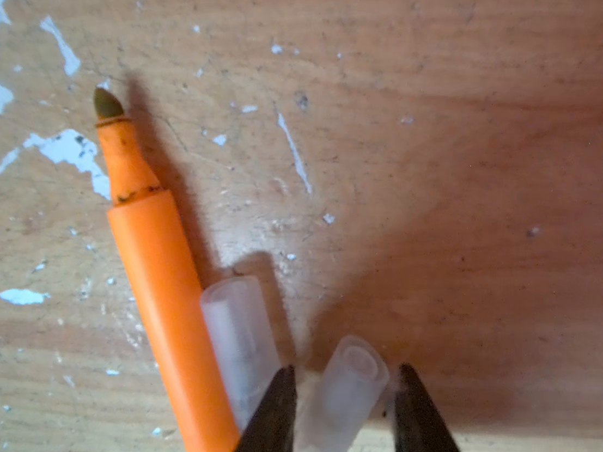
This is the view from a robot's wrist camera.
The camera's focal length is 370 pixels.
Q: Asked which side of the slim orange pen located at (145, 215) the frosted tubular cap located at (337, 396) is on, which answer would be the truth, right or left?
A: Right.
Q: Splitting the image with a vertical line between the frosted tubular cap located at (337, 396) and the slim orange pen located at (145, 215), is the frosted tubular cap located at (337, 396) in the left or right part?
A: Right.
